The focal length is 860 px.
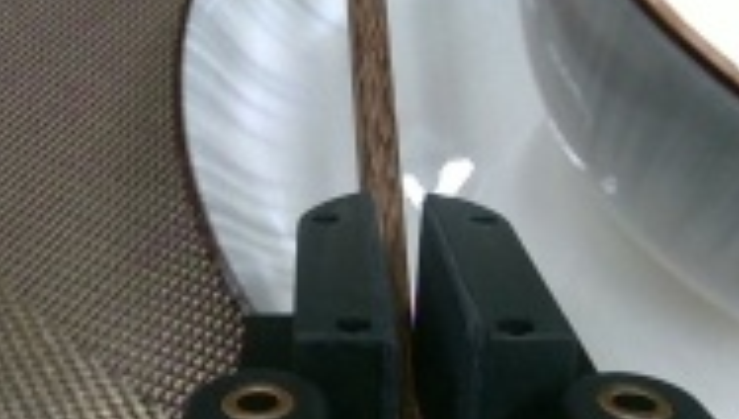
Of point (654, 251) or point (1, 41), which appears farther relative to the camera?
point (1, 41)

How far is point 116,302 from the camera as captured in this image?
0.487 ft

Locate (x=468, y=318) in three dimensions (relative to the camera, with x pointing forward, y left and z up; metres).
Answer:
(0.081, -0.009, -0.010)

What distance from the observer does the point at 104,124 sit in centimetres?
16.9

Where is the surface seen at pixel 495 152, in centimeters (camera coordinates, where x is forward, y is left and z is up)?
(15.9, -2.3, 1.0)

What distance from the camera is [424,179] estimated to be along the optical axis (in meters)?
0.156

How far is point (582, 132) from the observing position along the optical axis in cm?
10.9

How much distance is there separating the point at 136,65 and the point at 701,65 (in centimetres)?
12.5

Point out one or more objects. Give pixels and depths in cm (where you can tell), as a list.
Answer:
- thin brown wooden chopstick (373, 65)
- white plate (310, 65): 16.1 cm

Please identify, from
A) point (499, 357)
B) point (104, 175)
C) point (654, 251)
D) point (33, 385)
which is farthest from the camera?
point (104, 175)

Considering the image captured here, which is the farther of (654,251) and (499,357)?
(654,251)

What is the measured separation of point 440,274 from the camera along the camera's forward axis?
0.092 m

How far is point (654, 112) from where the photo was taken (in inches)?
3.58

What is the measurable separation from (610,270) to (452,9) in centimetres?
6.3

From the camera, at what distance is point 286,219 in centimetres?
13.8

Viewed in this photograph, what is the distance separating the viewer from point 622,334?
0.141 metres

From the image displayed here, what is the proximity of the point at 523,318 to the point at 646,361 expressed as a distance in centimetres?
6.7
